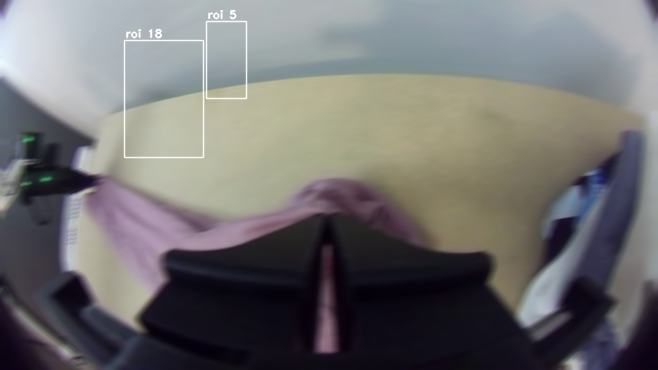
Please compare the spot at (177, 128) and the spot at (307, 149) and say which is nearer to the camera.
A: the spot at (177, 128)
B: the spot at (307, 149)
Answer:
B
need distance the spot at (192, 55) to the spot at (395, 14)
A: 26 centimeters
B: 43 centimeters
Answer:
A
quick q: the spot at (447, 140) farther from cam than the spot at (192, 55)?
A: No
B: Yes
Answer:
A
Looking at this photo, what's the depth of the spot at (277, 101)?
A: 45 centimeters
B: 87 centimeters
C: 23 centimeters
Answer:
C
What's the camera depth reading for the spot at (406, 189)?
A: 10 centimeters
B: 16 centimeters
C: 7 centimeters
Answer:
B
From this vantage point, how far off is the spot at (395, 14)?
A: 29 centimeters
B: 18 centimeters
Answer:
B
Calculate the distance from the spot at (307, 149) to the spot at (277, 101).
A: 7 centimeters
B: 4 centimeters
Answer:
A
